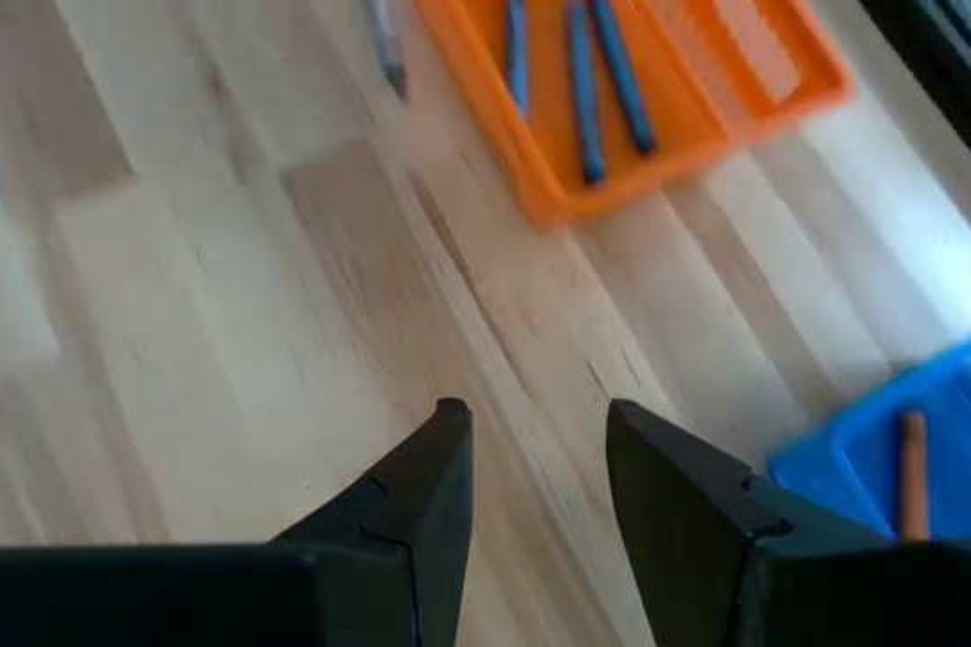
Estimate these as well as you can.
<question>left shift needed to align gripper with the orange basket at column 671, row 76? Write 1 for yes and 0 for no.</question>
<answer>0</answer>
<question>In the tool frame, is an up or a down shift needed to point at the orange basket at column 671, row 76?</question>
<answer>Go up.</answer>
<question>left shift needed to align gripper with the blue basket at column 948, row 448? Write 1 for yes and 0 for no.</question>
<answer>0</answer>
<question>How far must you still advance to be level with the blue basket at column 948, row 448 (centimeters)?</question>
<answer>Roughly 9.3cm ahead of the tips.</answer>
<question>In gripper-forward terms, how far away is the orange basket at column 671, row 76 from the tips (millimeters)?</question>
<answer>170mm more.</answer>
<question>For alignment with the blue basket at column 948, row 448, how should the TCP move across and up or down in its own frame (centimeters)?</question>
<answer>Move 16.2cm right and 6.6cm down.</answer>
